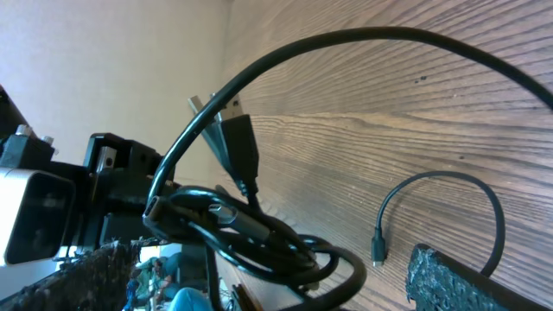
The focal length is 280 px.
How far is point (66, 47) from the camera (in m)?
0.79
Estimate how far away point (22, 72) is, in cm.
76.1
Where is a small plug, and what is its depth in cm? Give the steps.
Pixel: (378, 242)
Edge pixels: (378, 228), (378, 266)
Apparent size = 266 - 228 = 38 px
True size ~ 3.9 cm
Distance from the camera = focal length * true size / apparent size = 280 * 3.9 / 38 = 28.7 cm
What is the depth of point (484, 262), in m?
0.19
